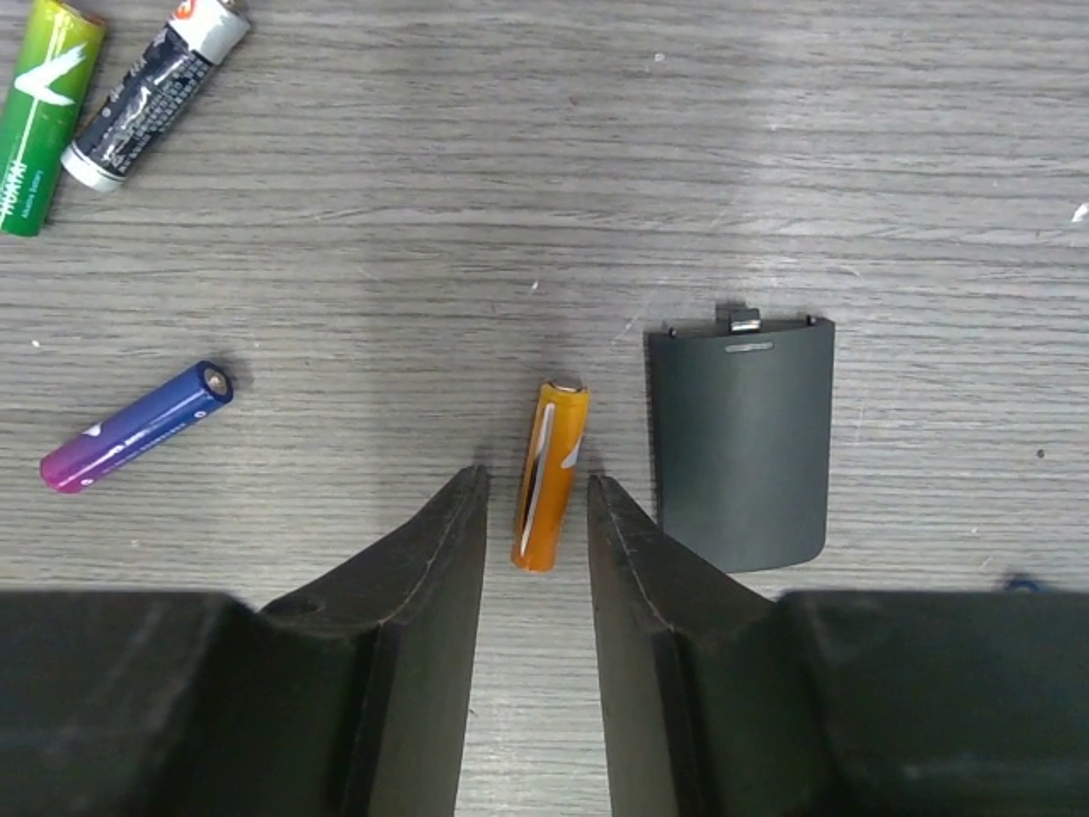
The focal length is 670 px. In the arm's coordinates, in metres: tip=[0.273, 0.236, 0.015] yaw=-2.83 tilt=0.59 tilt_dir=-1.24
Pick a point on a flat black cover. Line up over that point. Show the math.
Flat black cover: at (742, 443)
Spot straight below the gripper: (534, 488)
Gap right in the picture ≈ 0.045 m
Gap up in the picture ≈ 0.013 m
Picture right, in the arm's axes = (cos(yaw), sin(yaw)) = (cos(-2.83), sin(-2.83)) = (-0.952, -0.307)
Picture up, in the arm's axes = (-sin(yaw), cos(yaw)) = (0.307, -0.952)
Move = gap right × picture right + gap up × picture up = 0.045 × (-0.952, -0.307) + 0.013 × (0.307, -0.952) = (-0.039, -0.026) m
Target = tip + move = (0.273, 0.236) + (-0.039, -0.026) = (0.234, 0.210) m
Distance to move = √((-0.039)² + (-0.026)²) = 0.047 m
Lined up before moving (within 0.02 m)? 0.047 ≥ 0.02, so no
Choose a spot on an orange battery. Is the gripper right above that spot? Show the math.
Orange battery: at (550, 460)
Spot straight below the gripper: (534, 488)
Gap right in the picture ≈ 0.004 m
Gap up in the picture ≈ 0.009 m
Picture right, in the arm's axes = (cos(yaw), sin(yaw)) = (cos(-2.83), sin(-2.83)) = (-0.952, -0.307)
Picture up, in the arm's axes = (-sin(yaw), cos(yaw)) = (0.307, -0.952)
Move = gap right × picture right + gap up × picture up = 0.004 × (-0.952, -0.307) + 0.009 × (0.307, -0.952) = (-0.001, -0.010) m
Target = tip + move = (0.273, 0.236) + (-0.001, -0.010) = (0.272, 0.226) m
Distance to move = √((-0.001)² + (-0.010)²) = 0.010 m
Lined up (within 0.02 m)? 0.010 < 0.02, so yes
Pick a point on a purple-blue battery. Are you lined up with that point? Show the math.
Purple-blue battery: at (136, 426)
Spot straight below the gripper: (534, 488)
Gap right in the picture ≈ -0.082 m
Gap up in the picture ≈ 0.017 m
Picture right, in the arm's axes = (cos(yaw), sin(yaw)) = (cos(-2.83), sin(-2.83)) = (-0.952, -0.307)
Picture up, in the arm's axes = (-sin(yaw), cos(yaw)) = (0.307, -0.952)
Move = gap right × picture right + gap up × picture up = -0.082 × (-0.952, -0.307) + 0.017 × (0.307, -0.952) = (0.083, 0.009) m
Target = tip + move = (0.273, 0.236) + (0.083, 0.009) = (0.356, 0.245) m
Distance to move = √(0.083² + 0.009²) = 0.083 m
Lined up (within 0.02 m)? 0.083 ≥ 0.02, so no
